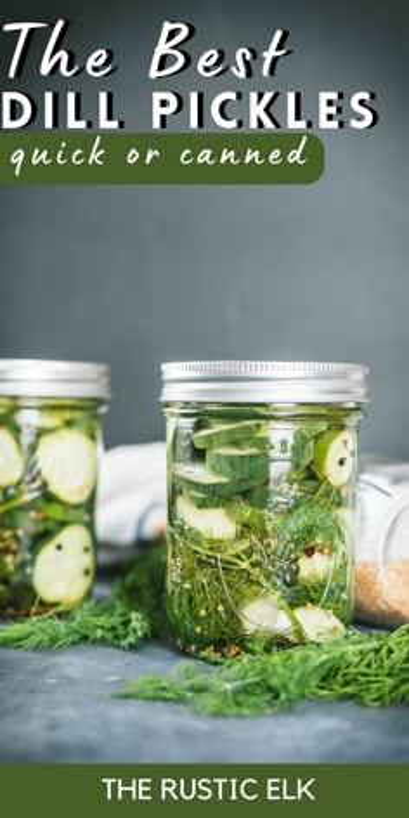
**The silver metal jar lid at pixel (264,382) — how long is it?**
0.089 m

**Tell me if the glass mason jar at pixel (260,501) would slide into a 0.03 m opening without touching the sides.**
no

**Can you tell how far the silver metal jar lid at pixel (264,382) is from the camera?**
0.780 m

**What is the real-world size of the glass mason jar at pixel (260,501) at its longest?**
0.126 m

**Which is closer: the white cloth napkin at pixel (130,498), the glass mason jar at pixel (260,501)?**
the glass mason jar

